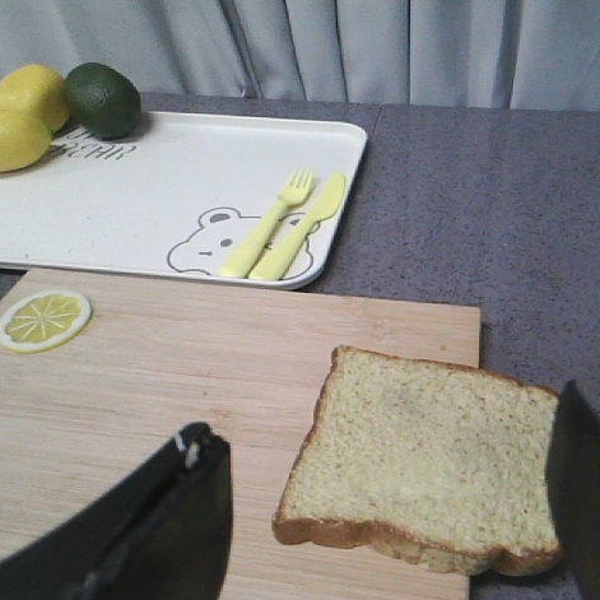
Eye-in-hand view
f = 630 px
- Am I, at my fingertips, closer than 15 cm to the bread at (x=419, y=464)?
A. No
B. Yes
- A. No
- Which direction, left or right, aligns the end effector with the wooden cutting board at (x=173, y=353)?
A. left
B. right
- A. left
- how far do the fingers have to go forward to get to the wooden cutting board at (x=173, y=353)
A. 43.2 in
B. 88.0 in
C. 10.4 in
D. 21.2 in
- C. 10.4 in
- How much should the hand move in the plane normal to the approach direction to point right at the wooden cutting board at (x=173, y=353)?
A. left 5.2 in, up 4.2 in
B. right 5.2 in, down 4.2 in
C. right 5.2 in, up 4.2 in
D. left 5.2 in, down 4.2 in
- D. left 5.2 in, down 4.2 in
